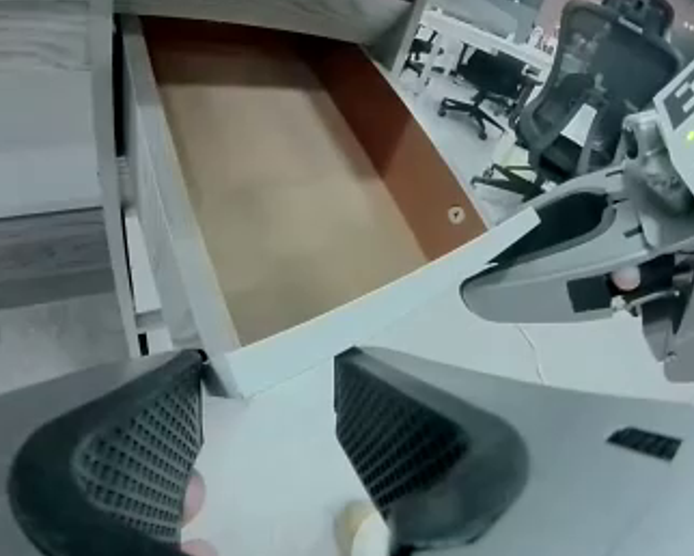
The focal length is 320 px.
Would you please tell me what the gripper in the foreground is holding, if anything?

The gripper doesn't appear to be holding anything between its fingers.

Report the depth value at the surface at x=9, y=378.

43.9 cm

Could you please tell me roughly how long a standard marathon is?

About 42.2 kilometres (26.2 miles).

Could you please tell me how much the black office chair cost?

Sorry, the photo can't tell me that.

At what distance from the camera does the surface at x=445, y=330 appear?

97.9 cm

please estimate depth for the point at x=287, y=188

20.1 cm

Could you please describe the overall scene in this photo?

An open, empty drawer with a brown interior juts out from a pale wooden piece of furniture. Two dark, textured gripper fingers are in the foreground, and part of another mechanical device is on the right. Office chairs and a white table are in the background.

